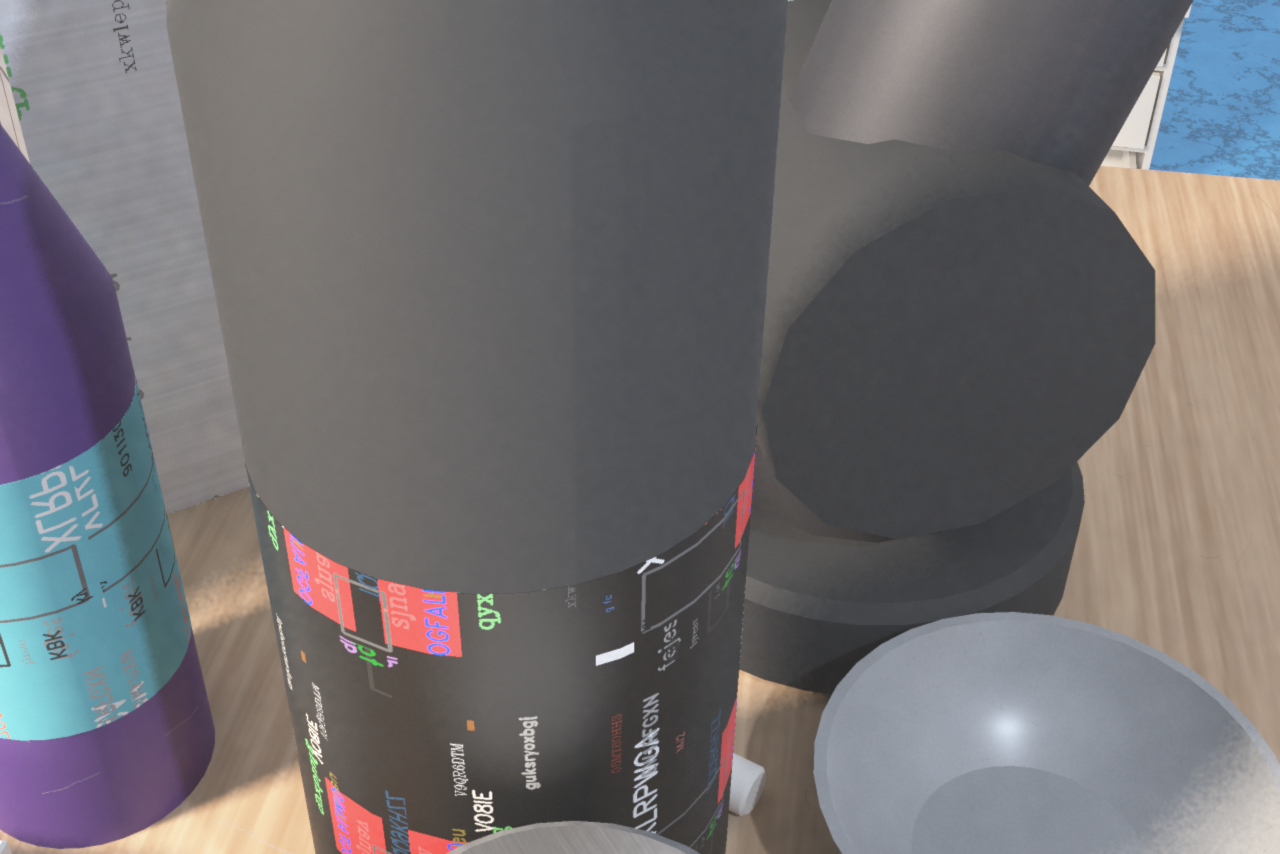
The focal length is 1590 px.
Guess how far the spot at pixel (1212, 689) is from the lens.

approximately 392 mm

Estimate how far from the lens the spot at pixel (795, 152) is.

approximately 381 mm

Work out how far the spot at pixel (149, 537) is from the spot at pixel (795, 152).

approximately 175 mm

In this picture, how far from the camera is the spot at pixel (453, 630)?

approximately 246 mm

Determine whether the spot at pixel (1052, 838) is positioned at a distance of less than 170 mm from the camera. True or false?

false

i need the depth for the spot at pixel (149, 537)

approximately 359 mm

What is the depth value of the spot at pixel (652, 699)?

approximately 268 mm

